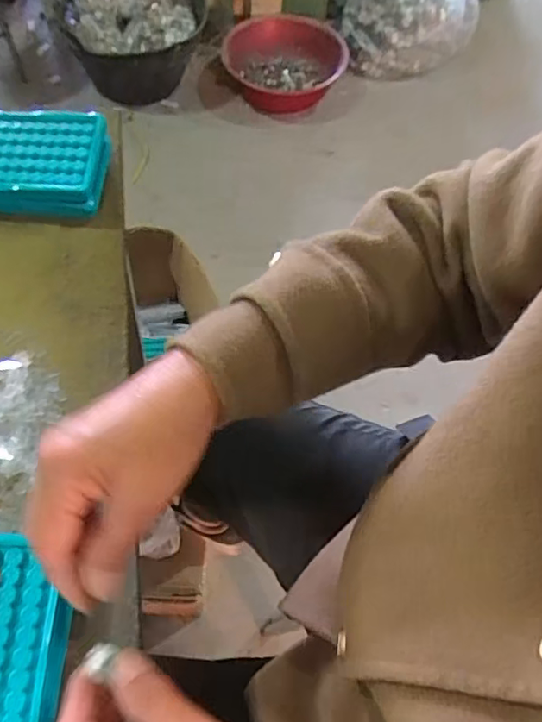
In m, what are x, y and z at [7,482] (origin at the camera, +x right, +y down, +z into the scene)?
(-0.186, 0.087, 0.368)

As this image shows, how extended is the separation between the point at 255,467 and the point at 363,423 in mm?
122

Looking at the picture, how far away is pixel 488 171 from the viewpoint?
0.321m

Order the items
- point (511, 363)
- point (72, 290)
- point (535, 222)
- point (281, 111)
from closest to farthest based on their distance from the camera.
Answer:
point (511, 363), point (535, 222), point (72, 290), point (281, 111)

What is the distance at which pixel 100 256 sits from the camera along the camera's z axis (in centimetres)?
48.8

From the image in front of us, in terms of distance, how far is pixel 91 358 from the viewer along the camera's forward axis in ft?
1.429

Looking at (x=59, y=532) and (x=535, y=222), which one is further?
(x=535, y=222)

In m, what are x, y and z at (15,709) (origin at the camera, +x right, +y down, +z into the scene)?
(-0.141, 0.191, 0.270)

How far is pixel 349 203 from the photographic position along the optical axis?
1.584m

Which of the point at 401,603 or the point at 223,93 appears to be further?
the point at 223,93

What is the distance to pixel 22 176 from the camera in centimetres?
48.7

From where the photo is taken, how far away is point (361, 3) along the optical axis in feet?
5.879

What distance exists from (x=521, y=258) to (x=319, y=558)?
0.837 feet

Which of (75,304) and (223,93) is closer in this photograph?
(75,304)

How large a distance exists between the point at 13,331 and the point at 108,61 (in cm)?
140.7

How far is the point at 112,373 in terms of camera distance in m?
0.427

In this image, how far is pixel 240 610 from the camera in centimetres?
100.5

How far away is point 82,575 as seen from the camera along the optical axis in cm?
25.7

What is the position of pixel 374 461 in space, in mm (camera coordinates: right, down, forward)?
(88, 92, 496)

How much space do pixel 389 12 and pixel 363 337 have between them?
5.677 ft

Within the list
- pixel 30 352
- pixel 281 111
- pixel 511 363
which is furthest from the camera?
pixel 281 111

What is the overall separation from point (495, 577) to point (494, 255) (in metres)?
0.163

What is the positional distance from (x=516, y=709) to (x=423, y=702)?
34 mm
